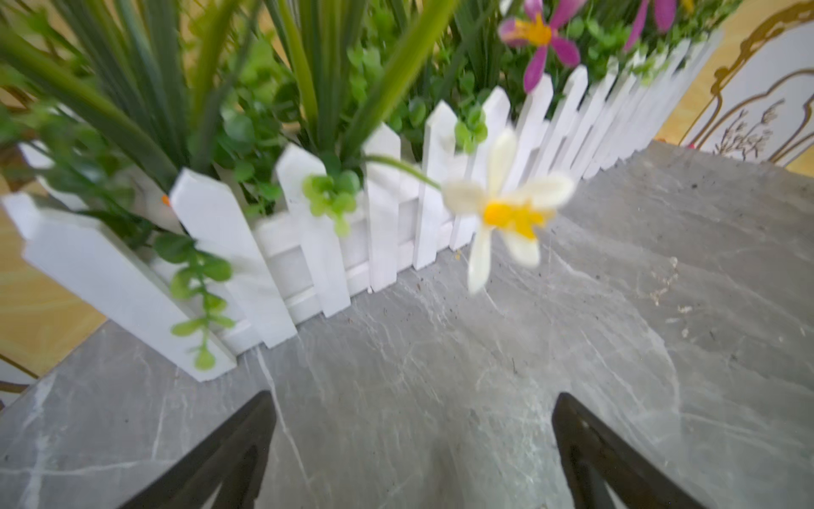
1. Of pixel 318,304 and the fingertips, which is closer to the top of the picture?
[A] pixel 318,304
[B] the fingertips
A
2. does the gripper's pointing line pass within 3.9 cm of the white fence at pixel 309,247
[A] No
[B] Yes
A
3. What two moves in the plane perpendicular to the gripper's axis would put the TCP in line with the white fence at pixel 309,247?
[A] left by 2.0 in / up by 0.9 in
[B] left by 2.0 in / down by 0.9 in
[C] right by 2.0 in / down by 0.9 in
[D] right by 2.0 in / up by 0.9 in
A
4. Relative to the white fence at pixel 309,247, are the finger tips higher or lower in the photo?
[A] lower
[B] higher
A
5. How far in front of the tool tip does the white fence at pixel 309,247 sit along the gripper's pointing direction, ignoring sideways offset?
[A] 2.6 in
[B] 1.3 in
A
